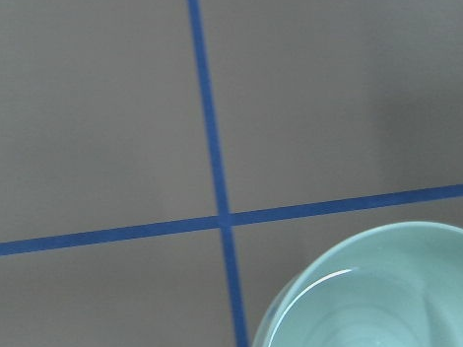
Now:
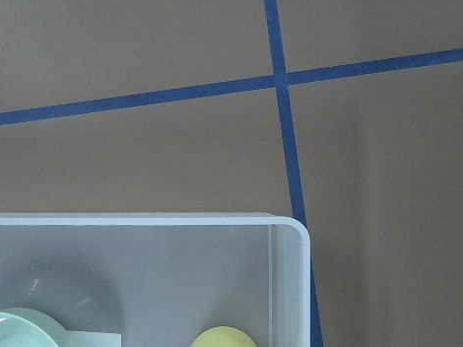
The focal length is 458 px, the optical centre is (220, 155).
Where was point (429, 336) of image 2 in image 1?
out of view
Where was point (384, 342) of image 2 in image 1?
out of view
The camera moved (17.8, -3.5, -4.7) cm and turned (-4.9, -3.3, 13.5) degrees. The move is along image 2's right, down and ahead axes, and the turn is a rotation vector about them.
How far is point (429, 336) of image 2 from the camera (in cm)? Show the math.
Same point in image 1: out of view, so can't triangulate
Estimated depth ≈ 35.0 cm
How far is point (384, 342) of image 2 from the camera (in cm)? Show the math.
Same point in image 1: out of view, so can't triangulate
Estimated depth ≈ 35.2 cm
